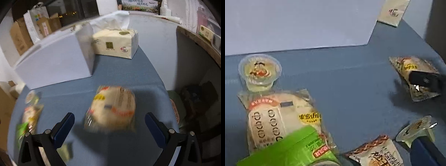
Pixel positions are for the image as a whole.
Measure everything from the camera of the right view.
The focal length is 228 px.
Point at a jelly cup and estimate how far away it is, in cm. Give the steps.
Pixel: (260, 72)
Edge pixels: (239, 73), (281, 73)
Size in pixels = 281 - 239 = 42 px
Physical size ≈ 4.6 cm
Depth = focal length · physical size / size in pixels = 228 · 4.6 / 42 = 25.0 cm
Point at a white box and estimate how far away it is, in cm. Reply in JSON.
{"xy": [277, 8], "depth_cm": 26.8}
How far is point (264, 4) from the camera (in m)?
0.256
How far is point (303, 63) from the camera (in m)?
0.312
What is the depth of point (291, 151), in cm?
18.6
